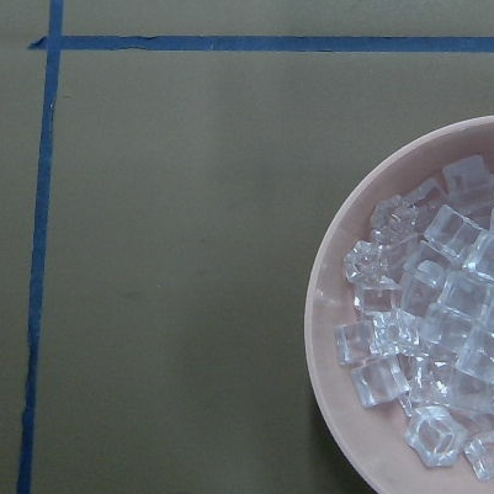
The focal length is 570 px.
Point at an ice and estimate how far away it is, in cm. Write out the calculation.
Location: (380, 382)
Edges: (357, 389), (402, 372)
Size in pixels = √((402 − 357)² + (389 − 372)²) = 48 px
True size ≈ 2.6 cm
Distance = focal length × true size / size in pixels = 570 × 2.6 / 48 = 30.9 cm
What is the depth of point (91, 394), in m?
0.385
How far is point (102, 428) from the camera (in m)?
0.382
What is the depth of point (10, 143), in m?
0.399
